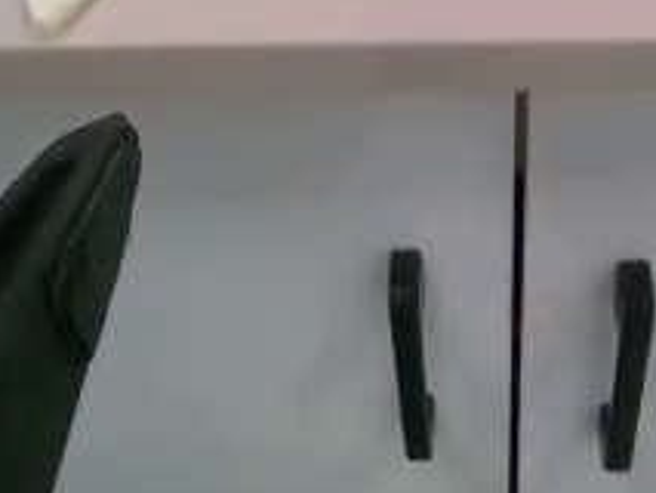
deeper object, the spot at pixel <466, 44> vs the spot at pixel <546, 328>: spot at pixel <546, 328>
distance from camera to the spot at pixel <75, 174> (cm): 11
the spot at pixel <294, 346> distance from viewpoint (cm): 41
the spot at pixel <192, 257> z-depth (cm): 38
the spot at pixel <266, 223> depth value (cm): 37
